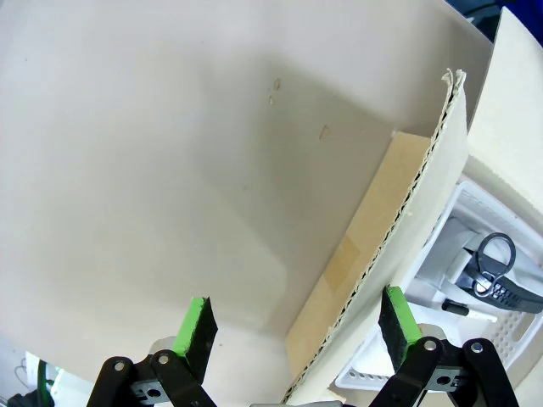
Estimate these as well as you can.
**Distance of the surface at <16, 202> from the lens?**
21.9 centimeters

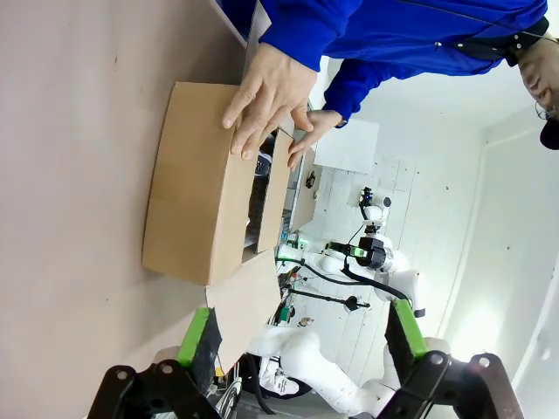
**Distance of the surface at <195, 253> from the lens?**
39.6 centimeters

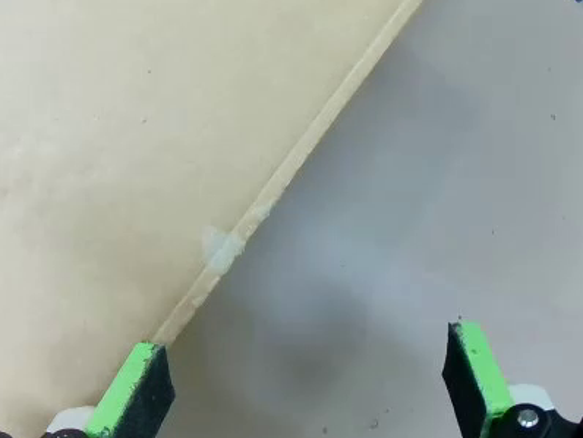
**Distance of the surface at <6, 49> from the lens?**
12.6 centimeters

